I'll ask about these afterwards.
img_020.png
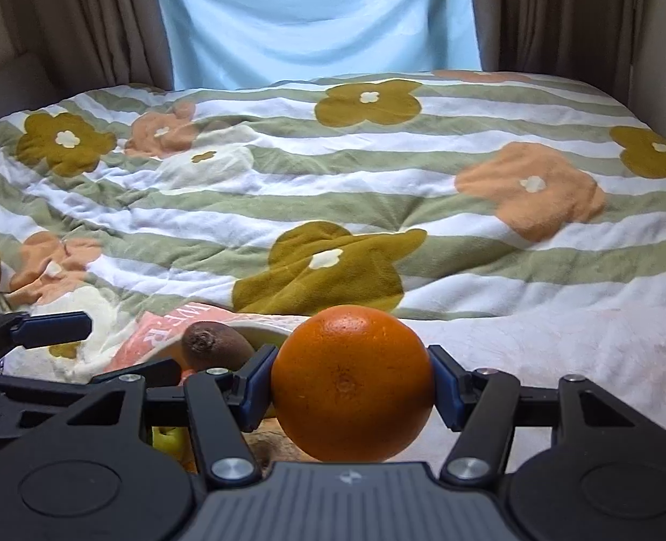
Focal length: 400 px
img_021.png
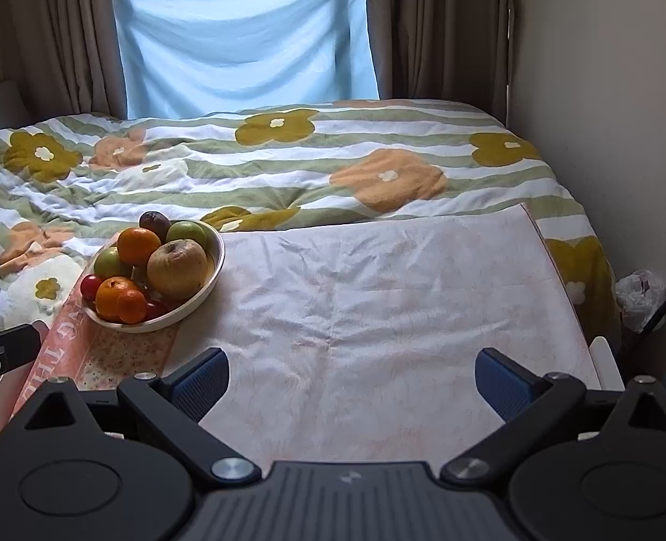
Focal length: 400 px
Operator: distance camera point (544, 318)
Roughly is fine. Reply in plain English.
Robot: Point (544, 318) sits about 41cm away.
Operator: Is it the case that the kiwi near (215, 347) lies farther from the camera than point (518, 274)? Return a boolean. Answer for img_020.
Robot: false
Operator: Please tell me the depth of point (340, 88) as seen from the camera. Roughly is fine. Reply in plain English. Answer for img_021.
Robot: Point (340, 88) sits about 167cm away.
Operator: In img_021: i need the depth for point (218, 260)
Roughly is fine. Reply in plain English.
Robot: It's roughly 48cm from the lens.
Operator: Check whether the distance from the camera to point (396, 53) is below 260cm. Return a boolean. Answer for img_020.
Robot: true
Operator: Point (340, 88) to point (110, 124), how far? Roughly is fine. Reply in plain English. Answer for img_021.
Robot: Roughly 103cm.
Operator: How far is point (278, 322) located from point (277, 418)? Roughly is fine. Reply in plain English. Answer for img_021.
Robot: I'd say 12cm.
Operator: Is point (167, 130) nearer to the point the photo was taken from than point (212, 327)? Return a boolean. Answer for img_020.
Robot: false
